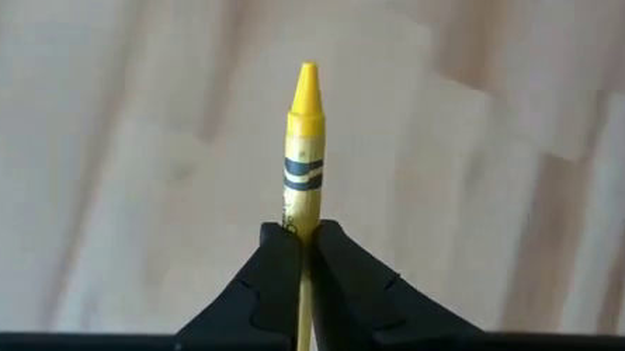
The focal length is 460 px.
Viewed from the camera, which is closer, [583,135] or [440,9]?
[440,9]

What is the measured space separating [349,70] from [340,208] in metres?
0.07

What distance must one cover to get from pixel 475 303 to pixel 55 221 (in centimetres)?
21.8

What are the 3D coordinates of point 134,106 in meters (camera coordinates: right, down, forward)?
(-0.077, -0.030, 0.189)

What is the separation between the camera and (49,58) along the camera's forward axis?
0.573 feet

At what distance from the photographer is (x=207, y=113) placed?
20.0cm

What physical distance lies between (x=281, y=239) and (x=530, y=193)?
0.22 m

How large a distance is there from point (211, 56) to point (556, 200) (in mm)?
212

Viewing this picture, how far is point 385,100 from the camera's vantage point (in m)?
0.23

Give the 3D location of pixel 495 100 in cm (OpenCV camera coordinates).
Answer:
(9.9, -4.1, 25.9)

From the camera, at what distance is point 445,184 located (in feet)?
0.82

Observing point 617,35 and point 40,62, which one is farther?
point 617,35

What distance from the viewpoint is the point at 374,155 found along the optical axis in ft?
0.76

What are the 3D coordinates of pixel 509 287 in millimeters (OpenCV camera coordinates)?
(109, 62, 268)

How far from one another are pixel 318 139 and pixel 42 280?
15.0cm

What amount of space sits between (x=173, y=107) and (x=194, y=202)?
0.04m

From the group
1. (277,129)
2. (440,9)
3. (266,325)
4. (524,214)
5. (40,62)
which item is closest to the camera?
(266,325)

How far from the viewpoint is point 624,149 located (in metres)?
0.30

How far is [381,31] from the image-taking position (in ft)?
0.76

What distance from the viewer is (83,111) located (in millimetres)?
181

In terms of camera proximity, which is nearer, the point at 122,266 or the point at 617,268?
the point at 122,266

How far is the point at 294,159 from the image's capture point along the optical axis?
0.09 metres

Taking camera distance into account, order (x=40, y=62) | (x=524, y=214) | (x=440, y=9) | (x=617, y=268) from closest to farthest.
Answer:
(x=40, y=62) → (x=440, y=9) → (x=524, y=214) → (x=617, y=268)
